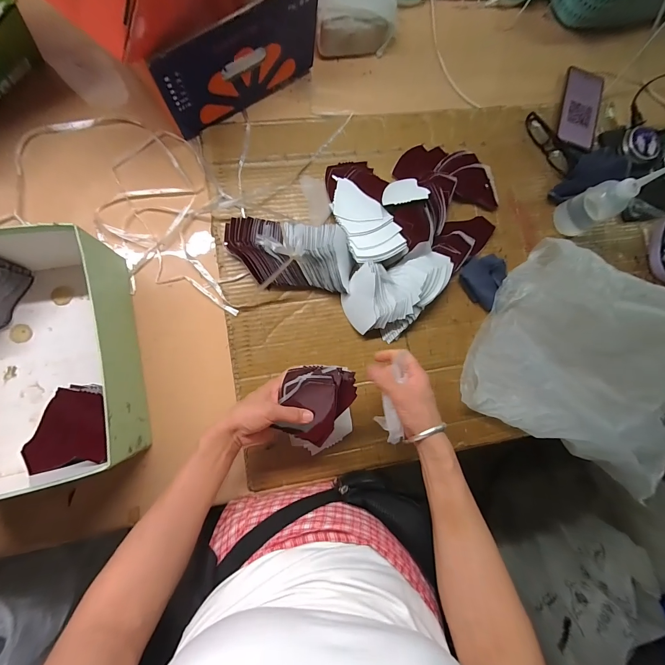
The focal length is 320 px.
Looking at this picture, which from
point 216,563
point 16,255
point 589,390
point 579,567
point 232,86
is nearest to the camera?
point 216,563

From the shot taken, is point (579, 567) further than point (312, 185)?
Yes

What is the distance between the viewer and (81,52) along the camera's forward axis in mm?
535

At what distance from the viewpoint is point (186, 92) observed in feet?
1.49

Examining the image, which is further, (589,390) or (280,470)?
(589,390)

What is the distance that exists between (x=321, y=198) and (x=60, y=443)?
521 mm

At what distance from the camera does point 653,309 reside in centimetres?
51.3

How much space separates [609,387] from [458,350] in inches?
10.53

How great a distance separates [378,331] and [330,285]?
0.370 ft

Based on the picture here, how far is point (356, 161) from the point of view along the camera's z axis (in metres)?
0.56

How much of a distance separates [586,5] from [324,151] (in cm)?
58.5

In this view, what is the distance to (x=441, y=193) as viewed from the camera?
0.54 metres

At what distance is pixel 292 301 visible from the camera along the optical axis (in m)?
0.53

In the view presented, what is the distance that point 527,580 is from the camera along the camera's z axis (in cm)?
107.8

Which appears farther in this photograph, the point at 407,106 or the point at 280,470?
the point at 407,106

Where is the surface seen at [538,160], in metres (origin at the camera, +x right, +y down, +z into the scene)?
(0.394, -0.328, 0.607)

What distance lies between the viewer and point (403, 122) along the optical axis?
577 millimetres

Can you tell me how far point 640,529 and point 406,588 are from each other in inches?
51.06

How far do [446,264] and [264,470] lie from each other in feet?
1.44

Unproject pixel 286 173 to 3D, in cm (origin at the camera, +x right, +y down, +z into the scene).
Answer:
(-7.9, -26.9, 54.0)

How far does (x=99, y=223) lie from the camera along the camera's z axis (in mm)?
498

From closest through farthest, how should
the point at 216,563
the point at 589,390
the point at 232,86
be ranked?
1. the point at 216,563
2. the point at 232,86
3. the point at 589,390

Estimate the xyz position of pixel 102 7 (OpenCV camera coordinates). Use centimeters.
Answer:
(-22.6, -32.0, 31.3)
